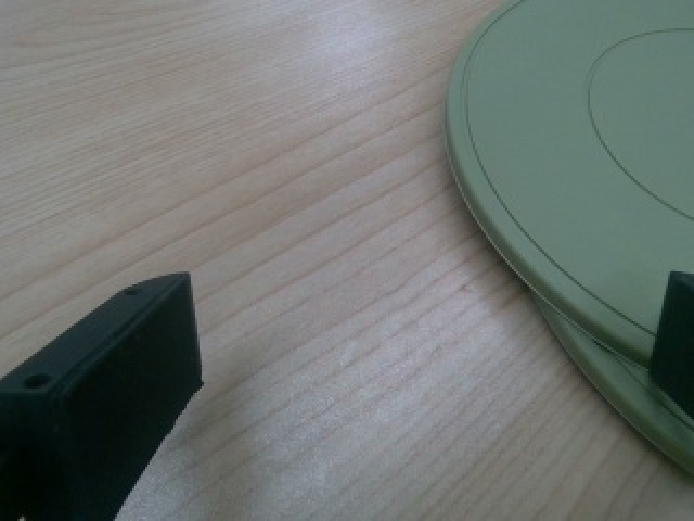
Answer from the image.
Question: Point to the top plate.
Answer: x=675, y=142

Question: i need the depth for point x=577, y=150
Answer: around 112 mm

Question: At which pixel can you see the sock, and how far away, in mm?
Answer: No sock in view, so I can't say.

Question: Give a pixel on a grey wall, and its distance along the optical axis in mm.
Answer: I'd need a view that shows the grey wall, and this one doesn't.

